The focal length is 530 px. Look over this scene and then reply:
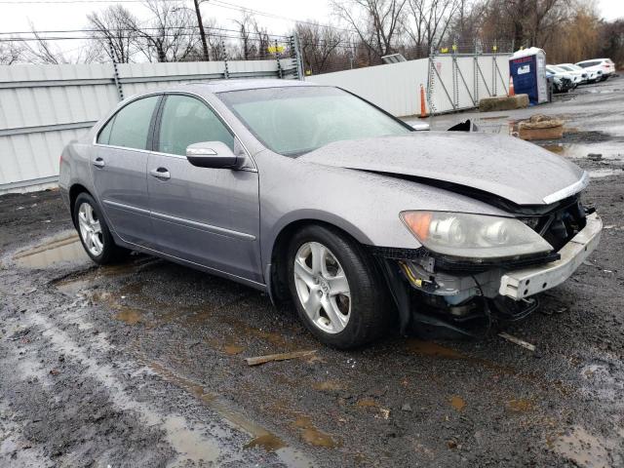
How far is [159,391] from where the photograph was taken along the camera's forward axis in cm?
282

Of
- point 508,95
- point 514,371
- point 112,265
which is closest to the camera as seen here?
point 514,371

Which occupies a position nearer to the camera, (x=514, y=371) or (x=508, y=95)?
(x=514, y=371)

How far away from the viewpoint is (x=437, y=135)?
3553 millimetres

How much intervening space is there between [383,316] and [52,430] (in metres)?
1.74

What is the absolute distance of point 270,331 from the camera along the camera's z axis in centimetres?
340

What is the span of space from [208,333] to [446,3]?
5908 cm

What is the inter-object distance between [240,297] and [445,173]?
6.50 ft

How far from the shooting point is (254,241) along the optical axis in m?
3.23

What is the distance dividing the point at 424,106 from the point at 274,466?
67.7 feet

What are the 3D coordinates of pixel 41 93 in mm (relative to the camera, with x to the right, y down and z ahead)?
(-5305, -2762, 10305)

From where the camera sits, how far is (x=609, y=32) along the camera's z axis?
52281 mm

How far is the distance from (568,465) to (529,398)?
0.45 metres

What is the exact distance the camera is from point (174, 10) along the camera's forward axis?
1454 inches

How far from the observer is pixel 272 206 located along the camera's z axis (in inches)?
121

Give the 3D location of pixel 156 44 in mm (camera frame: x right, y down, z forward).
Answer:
(-12584, -15345, 42531)

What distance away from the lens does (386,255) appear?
8.49ft

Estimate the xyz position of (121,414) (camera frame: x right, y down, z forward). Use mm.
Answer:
(-954, 905, 2631)

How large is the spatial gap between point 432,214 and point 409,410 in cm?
93

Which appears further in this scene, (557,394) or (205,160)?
(205,160)

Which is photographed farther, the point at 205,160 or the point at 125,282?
the point at 125,282

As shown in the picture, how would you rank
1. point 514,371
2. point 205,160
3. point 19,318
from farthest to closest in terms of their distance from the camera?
point 19,318, point 205,160, point 514,371

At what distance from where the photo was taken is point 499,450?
2131mm
